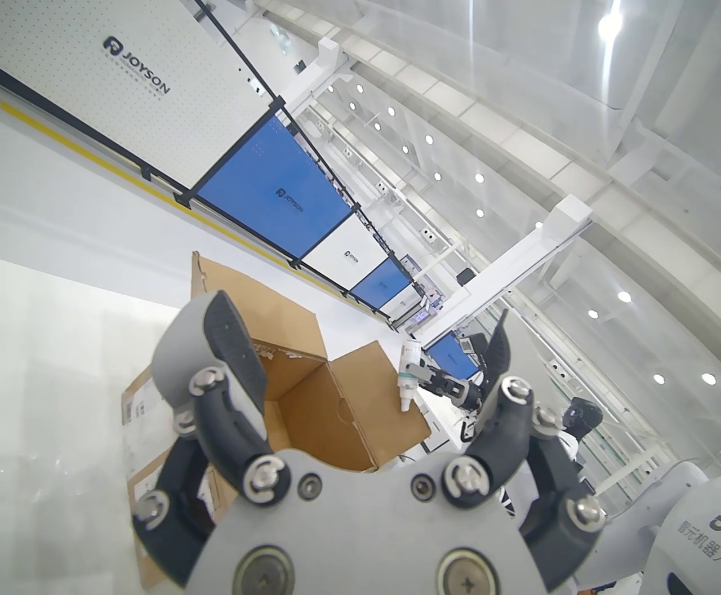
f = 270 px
What's the distance from my viewpoint to the spot at (359,393)? A rough figure will do. Answer: 55 cm
Tell me if the spot at (129,532) is beyond 11 cm from the camera. Answer: yes
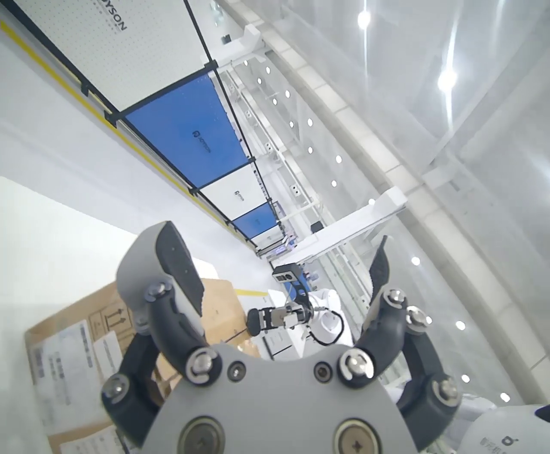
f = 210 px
What's the distance from my viewpoint to the spot at (267,210)? A rough figure will do. Answer: 467 cm
Tell me if the spot at (65,153) is beyond 200 cm from the camera. Answer: no
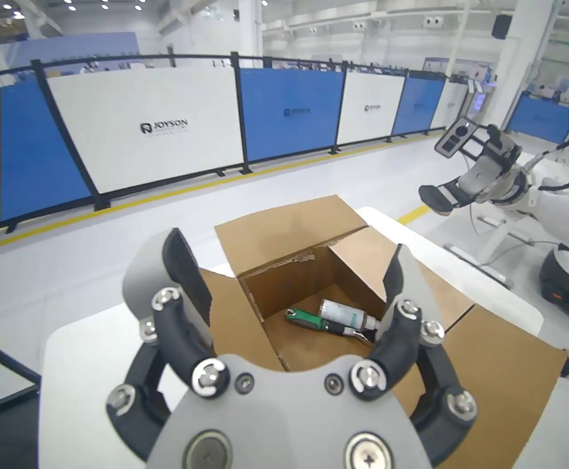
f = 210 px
What's the distance from my viewpoint to the spot at (406,266)? A rough figure will do. Answer: 10 cm
Tell me if the spot at (182,112) is beyond 400 cm from the camera. Answer: no
